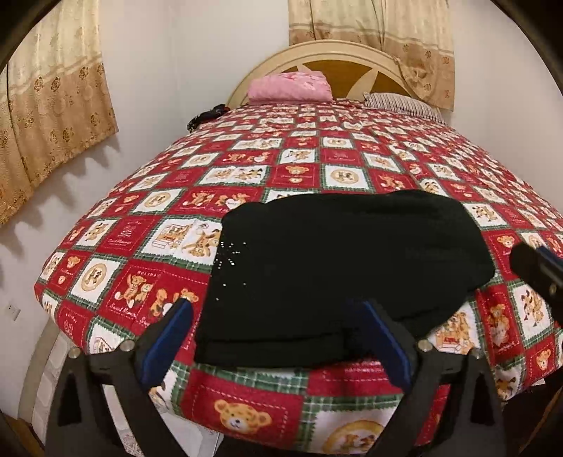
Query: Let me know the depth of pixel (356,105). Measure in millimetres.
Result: 1134 millimetres.
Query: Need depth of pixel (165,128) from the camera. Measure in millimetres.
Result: 1515 millimetres.
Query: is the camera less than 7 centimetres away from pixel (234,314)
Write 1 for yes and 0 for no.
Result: 0
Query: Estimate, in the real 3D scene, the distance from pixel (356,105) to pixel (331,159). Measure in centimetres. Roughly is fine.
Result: 109 centimetres.
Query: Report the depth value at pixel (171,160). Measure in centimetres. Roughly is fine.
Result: 53 centimetres.
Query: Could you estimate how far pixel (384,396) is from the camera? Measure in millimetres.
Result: 115 millimetres.
